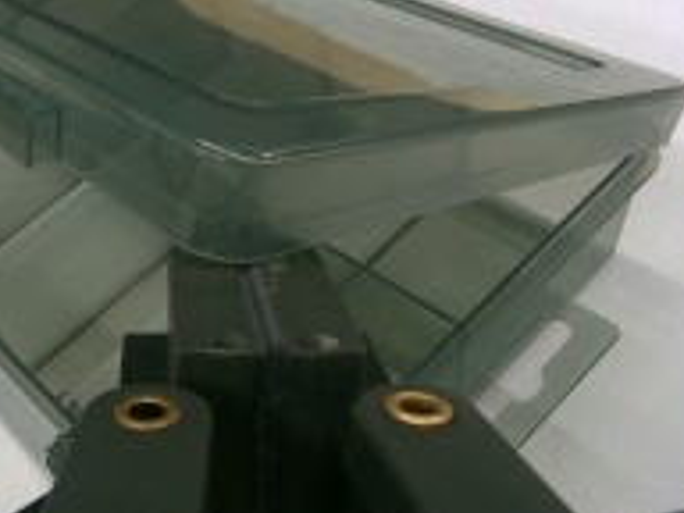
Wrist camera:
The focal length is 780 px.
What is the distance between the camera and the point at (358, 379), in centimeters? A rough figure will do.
It's roughly 8cm from the lens.
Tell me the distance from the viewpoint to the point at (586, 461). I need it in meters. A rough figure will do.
0.18m.
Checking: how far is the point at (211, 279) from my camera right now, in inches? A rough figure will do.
Maybe 4in.
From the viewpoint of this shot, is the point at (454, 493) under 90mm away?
Yes
